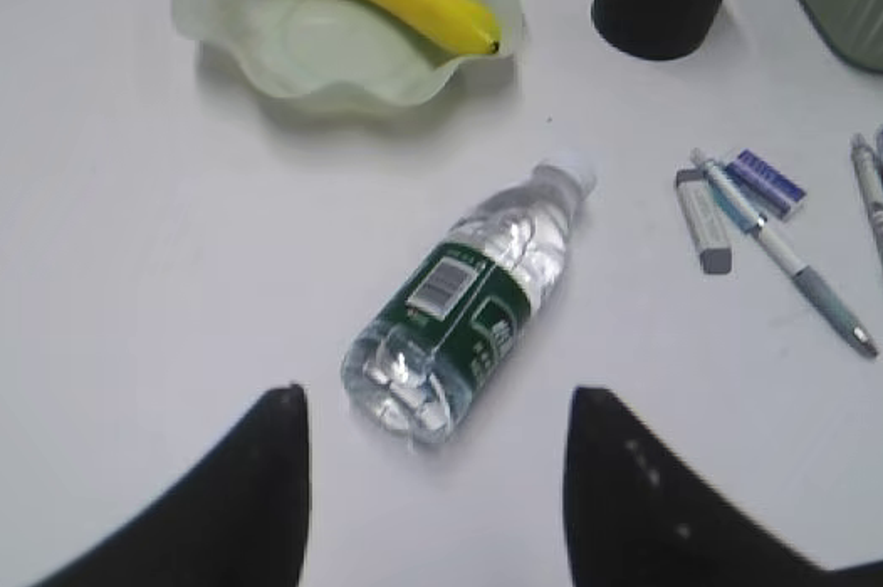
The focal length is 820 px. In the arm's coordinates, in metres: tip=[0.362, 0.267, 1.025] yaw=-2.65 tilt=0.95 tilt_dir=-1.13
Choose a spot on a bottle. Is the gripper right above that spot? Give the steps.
Bottle: pixel (420, 363)
Where the gripper would land: below the picture
Gap right in the picture ≈ 0.012 m
Gap up in the picture ≈ 0.106 m
Picture right, in the arm's axes = (cos(yaw), sin(yaw)) = (cos(-2.65), sin(-2.65)) = (-0.882, -0.472)
Picture up, in the arm's axes = (-sin(yaw), cos(yaw)) = (0.472, -0.882)
Move = gap right * picture right + gap up * picture up = 0.012 * (-0.882, -0.472) + 0.106 * (0.472, -0.882) = (0.039, -0.099) m
Goal = tip + move = (0.362, 0.267) + (0.039, -0.099) = (0.401, 0.168) m
Distance to move = sqrt(0.039^2 + (-0.099)^2) = 0.106 m
Lined up (within 0.02 m)? 0.106 >= 0.02, so no
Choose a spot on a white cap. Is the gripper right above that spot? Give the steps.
White cap: pixel (564, 161)
Where the gripper would land: below the picture
Gap right in the picture ≈ 0.089 m
Gap up in the picture ≈ 0.230 m
Picture right, in the arm's axes = (cos(yaw), sin(yaw)) = (cos(-2.65), sin(-2.65)) = (-0.882, -0.472)
Picture up, in the arm's axes = (-sin(yaw), cos(yaw)) = (0.472, -0.882)
Move = gap right * picture right + gap up * picture up = 0.089 * (-0.882, -0.472) + 0.230 * (0.472, -0.882) = (0.030, -0.245) m
Goal = tip + move = (0.362, 0.267) + (0.030, -0.245) = (0.392, 0.022) m
Distance to move = sqrt(0.030^2 + (-0.245)^2) = 0.247 m
Lined up (within 0.02 m)? 0.247 >= 0.02, so no
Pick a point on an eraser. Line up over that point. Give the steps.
Eraser: pixel (692, 187)
Where the gripper would land: below the picture
Gap right in the picture ≈ 0.171 m
Gap up in the picture ≈ 0.242 m
Picture right, in the arm's axes = (cos(yaw), sin(yaw)) = (cos(-2.65), sin(-2.65)) = (-0.882, -0.472)
Picture up, in the arm's axes = (-sin(yaw), cos(yaw)) = (0.472, -0.882)
Move = gap right * picture right + gap up * picture up = 0.171 * (-0.882, -0.472) + 0.242 * (0.472, -0.882) = (-0.037, -0.294) m
Goal = tip + move = (0.362, 0.267) + (-0.037, -0.294) = (0.325, -0.027) m
Distance to move = sqrt((-0.037)^2 + (-0.294)^2) = 0.296 m
Lined up already (within 0.02 m)? 0.296 >= 0.02, so no
